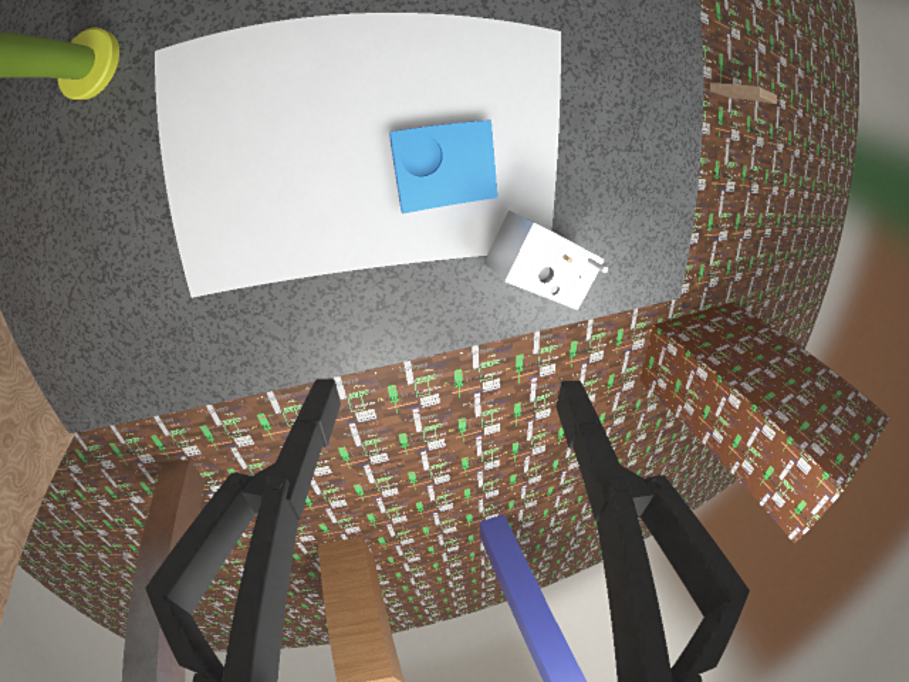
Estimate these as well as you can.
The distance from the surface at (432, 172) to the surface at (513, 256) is 5.5 in.
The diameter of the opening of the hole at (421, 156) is 2.0 in.
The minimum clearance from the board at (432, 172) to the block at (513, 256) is 1.1 in.
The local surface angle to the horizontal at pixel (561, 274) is 1°.
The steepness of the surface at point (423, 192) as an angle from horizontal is 0°.
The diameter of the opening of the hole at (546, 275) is 0.9 in.
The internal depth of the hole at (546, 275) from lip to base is 0.5 in.
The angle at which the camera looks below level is 55°.
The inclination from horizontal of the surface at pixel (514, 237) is 90°.
